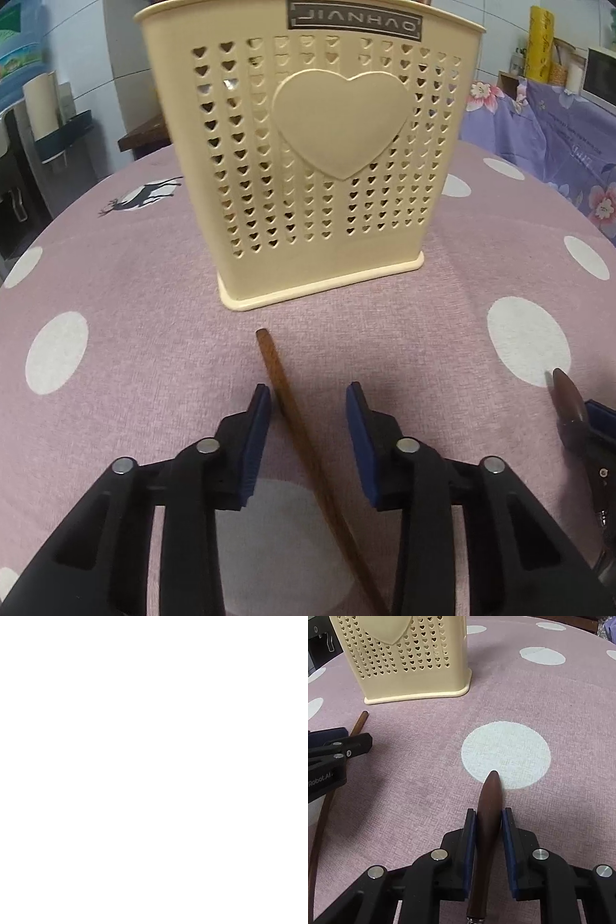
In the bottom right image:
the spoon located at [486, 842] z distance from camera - 0.111 metres
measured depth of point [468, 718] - 0.193 metres
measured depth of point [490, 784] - 0.137 metres
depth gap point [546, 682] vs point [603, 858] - 0.117 metres
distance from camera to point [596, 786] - 0.133 metres
